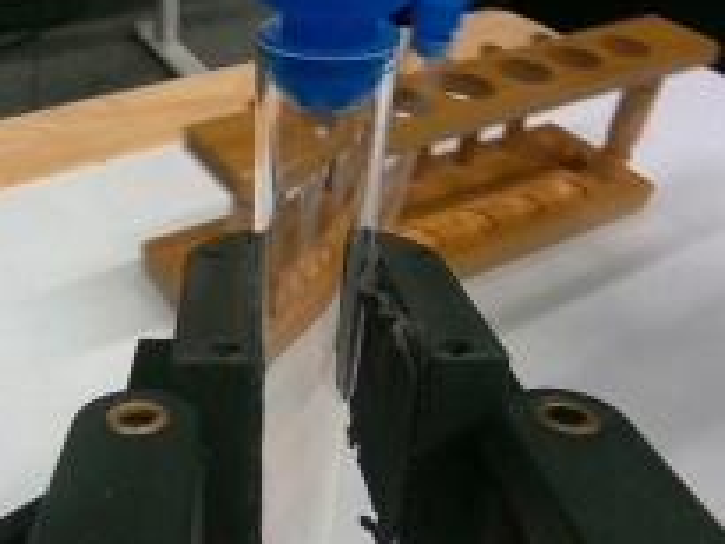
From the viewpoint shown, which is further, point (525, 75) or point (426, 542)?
point (525, 75)

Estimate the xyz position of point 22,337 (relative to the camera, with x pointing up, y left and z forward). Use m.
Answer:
(-0.025, 0.127, 0.272)

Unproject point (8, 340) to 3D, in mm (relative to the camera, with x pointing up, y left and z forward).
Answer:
(-26, 132, 269)

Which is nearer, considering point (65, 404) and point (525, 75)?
point (65, 404)

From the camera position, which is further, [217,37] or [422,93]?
[217,37]

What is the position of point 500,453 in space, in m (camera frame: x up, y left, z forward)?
(-0.017, -0.012, 0.074)

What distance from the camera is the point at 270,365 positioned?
8.5cm

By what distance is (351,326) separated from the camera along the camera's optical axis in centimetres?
8.4

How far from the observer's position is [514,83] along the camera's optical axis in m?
0.297

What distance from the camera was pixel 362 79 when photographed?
2.57 inches

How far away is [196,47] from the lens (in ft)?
6.258

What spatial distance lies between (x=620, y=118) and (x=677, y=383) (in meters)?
0.130

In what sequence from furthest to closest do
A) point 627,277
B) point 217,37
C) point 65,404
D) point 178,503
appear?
1. point 217,37
2. point 627,277
3. point 65,404
4. point 178,503

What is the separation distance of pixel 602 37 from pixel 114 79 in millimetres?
1576

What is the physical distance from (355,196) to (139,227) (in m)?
0.278

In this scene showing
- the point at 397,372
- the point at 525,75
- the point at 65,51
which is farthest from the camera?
the point at 65,51

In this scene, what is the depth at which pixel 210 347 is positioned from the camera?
7.7cm

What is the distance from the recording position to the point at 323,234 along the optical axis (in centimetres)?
7.5

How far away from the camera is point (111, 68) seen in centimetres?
176.1

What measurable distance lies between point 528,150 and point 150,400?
1.175 ft

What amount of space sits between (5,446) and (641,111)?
0.306m

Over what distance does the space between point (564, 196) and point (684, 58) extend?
0.076 meters

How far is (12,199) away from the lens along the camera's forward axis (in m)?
0.333
